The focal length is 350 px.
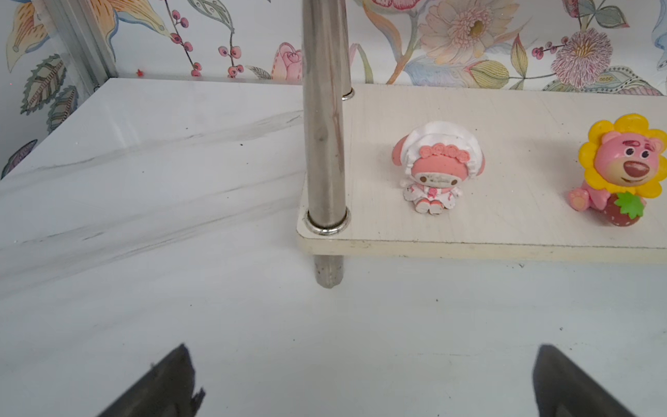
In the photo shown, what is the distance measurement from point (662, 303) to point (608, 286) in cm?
3.9

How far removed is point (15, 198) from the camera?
1.161 ft

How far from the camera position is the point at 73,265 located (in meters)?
0.305

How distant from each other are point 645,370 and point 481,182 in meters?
0.161

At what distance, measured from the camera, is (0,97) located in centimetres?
42.3

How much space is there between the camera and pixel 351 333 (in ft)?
0.846

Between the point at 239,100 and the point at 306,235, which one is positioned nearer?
the point at 306,235

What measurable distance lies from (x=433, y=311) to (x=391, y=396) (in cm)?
6.4

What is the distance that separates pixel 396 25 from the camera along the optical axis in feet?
1.552

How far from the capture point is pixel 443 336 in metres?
0.253

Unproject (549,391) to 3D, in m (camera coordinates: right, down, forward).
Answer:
(0.055, 0.043, 0.088)

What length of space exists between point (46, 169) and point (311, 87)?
35.2cm

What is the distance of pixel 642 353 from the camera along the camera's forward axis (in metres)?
0.238

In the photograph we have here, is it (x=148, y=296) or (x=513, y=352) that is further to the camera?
(x=148, y=296)

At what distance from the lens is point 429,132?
205mm

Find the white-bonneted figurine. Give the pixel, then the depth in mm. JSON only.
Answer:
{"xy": [431, 168], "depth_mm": 209}

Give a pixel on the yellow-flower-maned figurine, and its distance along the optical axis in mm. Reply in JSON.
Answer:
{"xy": [622, 168], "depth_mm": 205}

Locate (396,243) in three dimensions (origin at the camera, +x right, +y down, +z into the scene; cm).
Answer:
(4.2, 2.1, 22.8)

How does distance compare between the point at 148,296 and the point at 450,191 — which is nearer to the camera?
the point at 450,191
